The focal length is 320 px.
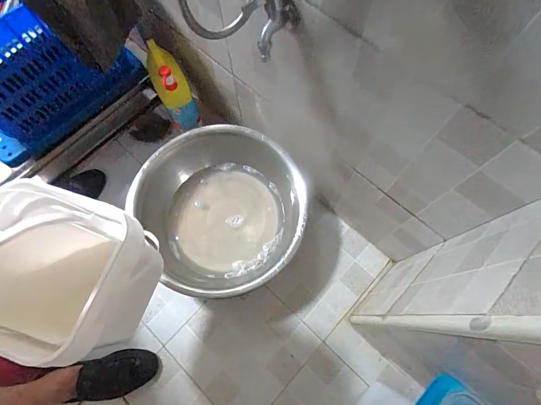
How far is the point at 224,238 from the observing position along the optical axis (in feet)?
2.99

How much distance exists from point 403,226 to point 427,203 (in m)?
0.14

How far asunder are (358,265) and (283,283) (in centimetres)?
21.6

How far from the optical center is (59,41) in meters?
0.71

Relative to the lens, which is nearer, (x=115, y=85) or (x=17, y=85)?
(x=17, y=85)

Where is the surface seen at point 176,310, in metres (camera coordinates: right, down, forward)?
(-0.257, 0.295, 0.868)

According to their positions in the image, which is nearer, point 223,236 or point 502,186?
point 502,186

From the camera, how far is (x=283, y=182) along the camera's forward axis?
929 mm

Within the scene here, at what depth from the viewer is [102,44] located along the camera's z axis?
792 millimetres

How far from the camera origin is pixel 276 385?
2.652ft

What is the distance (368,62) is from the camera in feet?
1.75

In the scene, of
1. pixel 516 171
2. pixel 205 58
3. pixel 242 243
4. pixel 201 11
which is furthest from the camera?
pixel 242 243

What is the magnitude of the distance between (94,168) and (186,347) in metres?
0.60

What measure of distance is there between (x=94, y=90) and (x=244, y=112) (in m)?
0.43

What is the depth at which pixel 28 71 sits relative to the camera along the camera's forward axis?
2.345 ft

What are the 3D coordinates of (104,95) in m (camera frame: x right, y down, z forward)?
(-0.492, -0.319, 0.947)

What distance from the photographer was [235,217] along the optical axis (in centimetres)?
93.1

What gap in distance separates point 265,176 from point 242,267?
0.27 metres

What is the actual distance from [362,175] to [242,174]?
1.338 feet

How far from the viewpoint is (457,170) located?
0.47 m

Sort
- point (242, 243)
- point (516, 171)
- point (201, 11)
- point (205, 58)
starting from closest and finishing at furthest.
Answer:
point (516, 171)
point (201, 11)
point (205, 58)
point (242, 243)

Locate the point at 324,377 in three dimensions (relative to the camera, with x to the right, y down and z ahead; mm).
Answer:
(137, 442, 805)

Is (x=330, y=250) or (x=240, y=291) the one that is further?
(x=330, y=250)
